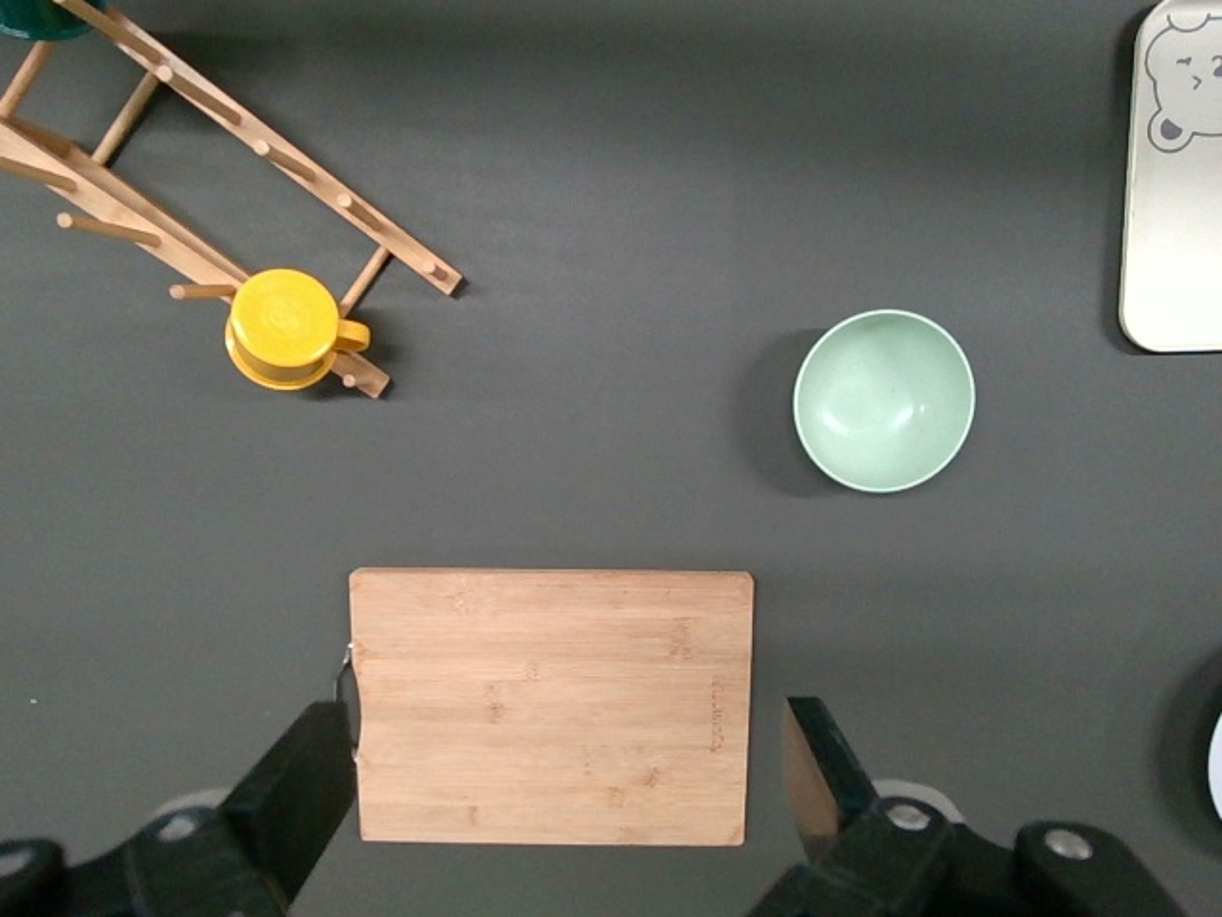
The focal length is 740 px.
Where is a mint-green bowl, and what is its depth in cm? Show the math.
Pixel: (883, 402)
Endpoints: (884, 310), (884, 493)
Apparent size = 493 - 310 = 183 px
Physical size: about 13.8 cm
Depth = focal length * physical size / apparent size = 740 * 13.8 / 183 = 55.8 cm
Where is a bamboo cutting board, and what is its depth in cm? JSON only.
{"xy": [552, 703], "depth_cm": 61.7}
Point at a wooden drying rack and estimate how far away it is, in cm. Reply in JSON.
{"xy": [176, 241], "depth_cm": 52.6}
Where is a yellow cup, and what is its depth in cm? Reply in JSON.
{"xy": [285, 329], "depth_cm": 48.9}
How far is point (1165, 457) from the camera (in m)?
0.61
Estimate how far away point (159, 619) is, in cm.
62.3
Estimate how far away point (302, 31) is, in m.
0.57
